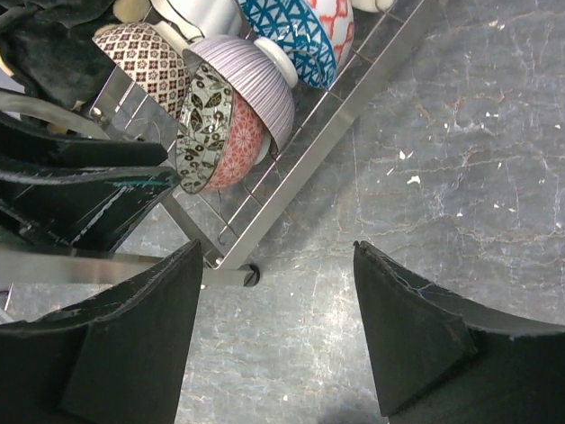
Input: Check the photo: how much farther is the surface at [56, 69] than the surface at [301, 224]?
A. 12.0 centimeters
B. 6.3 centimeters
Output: A
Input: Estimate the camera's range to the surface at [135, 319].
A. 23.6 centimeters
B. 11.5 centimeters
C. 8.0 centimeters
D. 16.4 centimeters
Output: C
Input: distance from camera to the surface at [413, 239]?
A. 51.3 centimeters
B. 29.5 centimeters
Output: B
